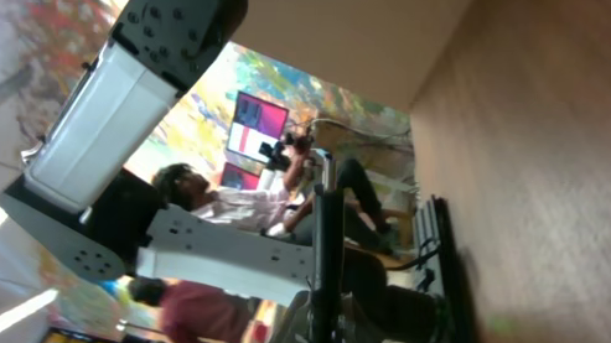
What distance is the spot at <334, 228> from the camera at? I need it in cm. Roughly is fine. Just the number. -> 9
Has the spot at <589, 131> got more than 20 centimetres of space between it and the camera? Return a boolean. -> True
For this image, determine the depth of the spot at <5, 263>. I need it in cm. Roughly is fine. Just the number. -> 369
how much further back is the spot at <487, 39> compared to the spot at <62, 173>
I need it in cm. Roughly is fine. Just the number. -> 27
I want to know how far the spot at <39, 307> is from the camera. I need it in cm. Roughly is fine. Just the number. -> 396
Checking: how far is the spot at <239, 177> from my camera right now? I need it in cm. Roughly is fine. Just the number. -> 292
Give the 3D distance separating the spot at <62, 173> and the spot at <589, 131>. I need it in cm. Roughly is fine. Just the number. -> 47
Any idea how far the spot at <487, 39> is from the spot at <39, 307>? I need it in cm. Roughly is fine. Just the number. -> 460
